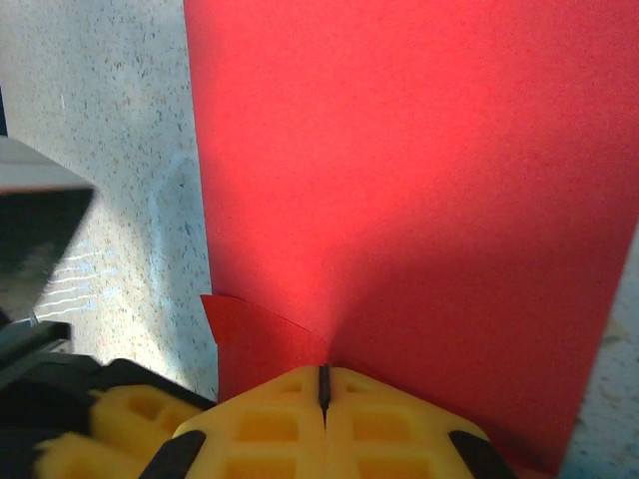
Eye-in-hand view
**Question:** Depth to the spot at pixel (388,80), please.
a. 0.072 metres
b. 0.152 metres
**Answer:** a

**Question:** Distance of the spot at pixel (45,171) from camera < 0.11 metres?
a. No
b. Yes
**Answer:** b

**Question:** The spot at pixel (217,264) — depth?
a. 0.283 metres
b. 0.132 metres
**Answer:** b

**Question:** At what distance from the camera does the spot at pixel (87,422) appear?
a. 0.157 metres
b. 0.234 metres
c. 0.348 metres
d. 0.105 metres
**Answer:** d

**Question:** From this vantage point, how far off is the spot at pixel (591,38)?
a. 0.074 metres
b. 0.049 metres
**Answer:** b

